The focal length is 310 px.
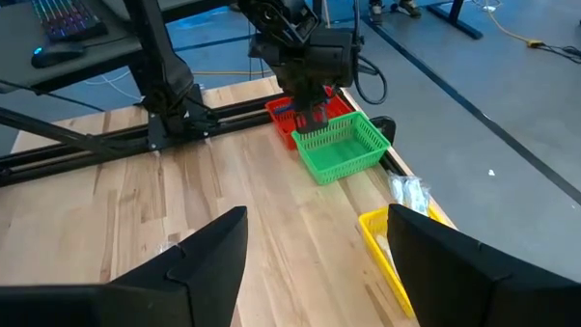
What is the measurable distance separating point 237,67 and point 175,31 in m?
1.020

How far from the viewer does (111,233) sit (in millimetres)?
521

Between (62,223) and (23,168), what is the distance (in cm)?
18.4

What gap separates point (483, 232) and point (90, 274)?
5.029ft

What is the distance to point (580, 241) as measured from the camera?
137.2 cm

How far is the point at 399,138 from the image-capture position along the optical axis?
188.7cm

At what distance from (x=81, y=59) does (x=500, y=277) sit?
100.8 cm

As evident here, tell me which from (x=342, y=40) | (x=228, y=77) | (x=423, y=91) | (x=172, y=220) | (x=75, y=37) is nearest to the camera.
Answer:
(x=342, y=40)

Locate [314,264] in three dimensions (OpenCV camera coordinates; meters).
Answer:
(0.036, 0.153, 0.472)

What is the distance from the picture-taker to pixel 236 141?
2.192 feet

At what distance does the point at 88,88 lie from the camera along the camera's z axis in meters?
2.285

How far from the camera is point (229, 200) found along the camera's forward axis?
56.2cm

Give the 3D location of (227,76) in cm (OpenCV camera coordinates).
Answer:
(-49.5, -68.1, 244.5)

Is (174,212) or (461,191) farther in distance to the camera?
(461,191)

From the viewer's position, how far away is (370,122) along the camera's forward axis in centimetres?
63.4

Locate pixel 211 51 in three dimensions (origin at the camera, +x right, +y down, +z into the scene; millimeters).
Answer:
(-691, -984, 2734)

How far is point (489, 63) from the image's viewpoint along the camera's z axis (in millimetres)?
2432

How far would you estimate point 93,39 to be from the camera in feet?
2.896

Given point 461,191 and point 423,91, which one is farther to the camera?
point 423,91

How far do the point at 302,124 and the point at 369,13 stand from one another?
2.981 m

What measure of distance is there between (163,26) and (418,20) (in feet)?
10.190

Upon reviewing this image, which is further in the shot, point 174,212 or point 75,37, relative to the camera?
point 75,37

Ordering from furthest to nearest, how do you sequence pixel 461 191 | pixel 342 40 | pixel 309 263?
1. pixel 461 191
2. pixel 309 263
3. pixel 342 40
